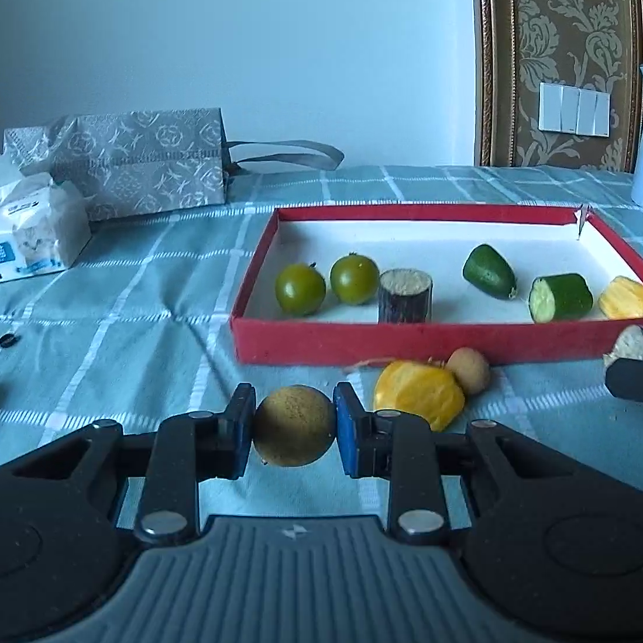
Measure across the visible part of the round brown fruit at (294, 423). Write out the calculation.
Physical size ≈ 2.5 cm
Opposite edges: (294, 385), (294, 467)
Size in the image = 467 - 385 = 82 px
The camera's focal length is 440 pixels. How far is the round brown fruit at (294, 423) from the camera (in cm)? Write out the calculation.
Distance from the camera = focal length · physical size / size in the image = 440 · 2.5 / 82 = 13.4 cm
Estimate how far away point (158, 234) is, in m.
0.45
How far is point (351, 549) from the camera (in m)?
0.06
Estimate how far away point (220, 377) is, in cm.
25.5
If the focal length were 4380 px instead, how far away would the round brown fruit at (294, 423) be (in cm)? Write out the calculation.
Distance from the camera = focal length · physical size / size in the image = 4380 · 2.5 / 82 = 133.5 cm
